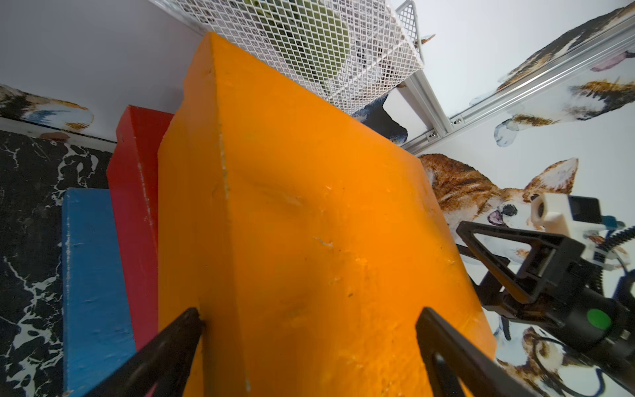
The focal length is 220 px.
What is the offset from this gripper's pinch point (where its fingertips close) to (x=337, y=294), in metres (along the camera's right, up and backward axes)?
(0.014, 0.001, -0.022)

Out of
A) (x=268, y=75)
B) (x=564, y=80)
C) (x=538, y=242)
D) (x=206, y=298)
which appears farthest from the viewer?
(x=564, y=80)

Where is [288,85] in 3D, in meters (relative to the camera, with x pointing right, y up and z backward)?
(-0.016, 0.071, -0.155)

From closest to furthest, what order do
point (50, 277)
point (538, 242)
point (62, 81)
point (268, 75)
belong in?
point (268, 75) < point (538, 242) < point (50, 277) < point (62, 81)

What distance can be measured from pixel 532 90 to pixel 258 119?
66.0 centimetres

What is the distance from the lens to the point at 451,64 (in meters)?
0.42

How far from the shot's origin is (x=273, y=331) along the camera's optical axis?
0.284 feet

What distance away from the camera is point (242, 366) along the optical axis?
0.08 m

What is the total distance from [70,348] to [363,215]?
0.27 meters

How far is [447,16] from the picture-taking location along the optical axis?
13.18 inches

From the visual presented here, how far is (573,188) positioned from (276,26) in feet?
2.07

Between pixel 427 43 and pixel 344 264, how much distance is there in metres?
0.40

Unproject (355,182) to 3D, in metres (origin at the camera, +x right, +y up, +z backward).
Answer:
(0.034, 0.008, -0.172)

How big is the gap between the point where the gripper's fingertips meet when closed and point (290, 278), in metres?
0.02

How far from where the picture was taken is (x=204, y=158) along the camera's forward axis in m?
0.11

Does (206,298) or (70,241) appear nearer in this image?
(206,298)

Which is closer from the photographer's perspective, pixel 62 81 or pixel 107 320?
pixel 107 320

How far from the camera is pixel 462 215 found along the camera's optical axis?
0.56 metres

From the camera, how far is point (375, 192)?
7.46 inches

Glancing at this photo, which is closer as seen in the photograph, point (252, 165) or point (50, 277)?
point (252, 165)

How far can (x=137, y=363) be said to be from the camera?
0.214 ft

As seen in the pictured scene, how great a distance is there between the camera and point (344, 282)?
0.12 meters

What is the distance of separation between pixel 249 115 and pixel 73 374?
0.26 metres

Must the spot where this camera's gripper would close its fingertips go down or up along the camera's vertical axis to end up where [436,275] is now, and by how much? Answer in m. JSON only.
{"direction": "down", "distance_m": 0.023}

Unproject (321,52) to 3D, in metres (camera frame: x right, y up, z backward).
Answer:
(0.009, 0.116, -0.195)

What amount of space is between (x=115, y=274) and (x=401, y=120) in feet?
1.93

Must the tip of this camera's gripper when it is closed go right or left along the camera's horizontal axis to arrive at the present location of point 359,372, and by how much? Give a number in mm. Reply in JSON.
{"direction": "right", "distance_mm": 24}
